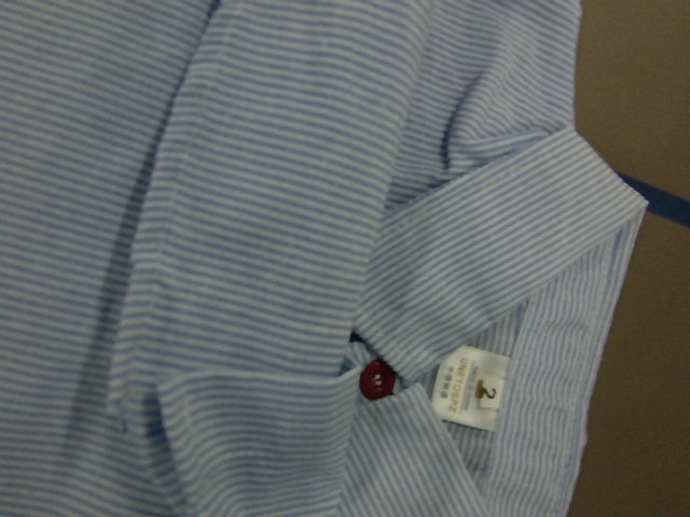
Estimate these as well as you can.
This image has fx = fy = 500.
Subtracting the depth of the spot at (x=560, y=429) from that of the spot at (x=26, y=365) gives -51 mm.
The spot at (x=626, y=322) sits 197 mm from the camera.
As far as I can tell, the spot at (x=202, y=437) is 138 mm from the camera.
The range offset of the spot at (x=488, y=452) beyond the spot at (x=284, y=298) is 35 mm.
